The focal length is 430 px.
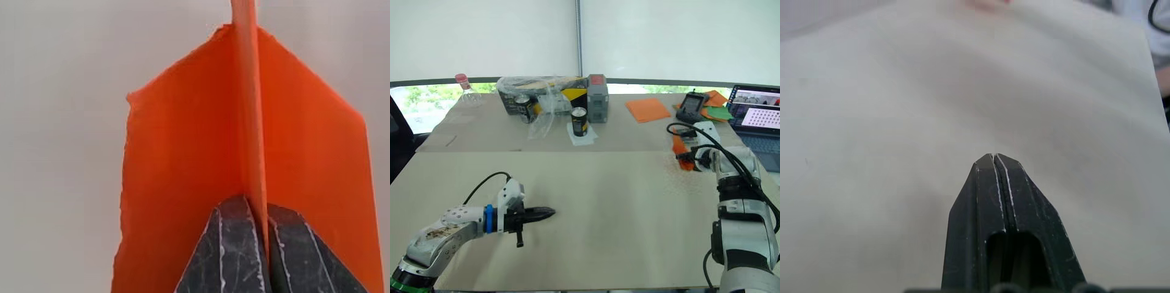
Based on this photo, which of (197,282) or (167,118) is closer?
(197,282)

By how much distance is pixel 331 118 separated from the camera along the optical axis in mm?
113

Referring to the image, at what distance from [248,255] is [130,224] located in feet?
0.14

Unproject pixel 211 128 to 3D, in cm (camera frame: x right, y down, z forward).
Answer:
(0.4, -0.5, 11.0)

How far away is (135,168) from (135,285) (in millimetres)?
28

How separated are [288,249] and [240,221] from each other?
14 mm

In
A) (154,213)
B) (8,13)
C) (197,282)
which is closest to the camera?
(197,282)

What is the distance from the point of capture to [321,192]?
0.352 feet

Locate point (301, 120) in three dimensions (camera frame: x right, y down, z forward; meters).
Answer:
(0.028, -0.007, 0.111)

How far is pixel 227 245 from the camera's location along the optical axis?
7.2 cm

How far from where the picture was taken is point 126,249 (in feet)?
0.34

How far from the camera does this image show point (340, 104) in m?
0.12

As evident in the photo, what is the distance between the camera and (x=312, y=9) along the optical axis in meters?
0.14

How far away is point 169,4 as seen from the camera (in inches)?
5.77

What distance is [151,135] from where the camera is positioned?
110 mm

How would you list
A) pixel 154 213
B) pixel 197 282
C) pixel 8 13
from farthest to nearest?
1. pixel 8 13
2. pixel 154 213
3. pixel 197 282

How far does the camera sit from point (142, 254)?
0.10m

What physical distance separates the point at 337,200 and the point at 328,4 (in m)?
0.07

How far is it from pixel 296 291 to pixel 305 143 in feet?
0.18

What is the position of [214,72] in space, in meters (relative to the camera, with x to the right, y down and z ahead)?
(0.005, -0.019, 0.113)

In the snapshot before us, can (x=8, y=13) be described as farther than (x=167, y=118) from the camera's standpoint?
Yes

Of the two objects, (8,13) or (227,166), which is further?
(8,13)

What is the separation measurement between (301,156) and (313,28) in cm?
5.6
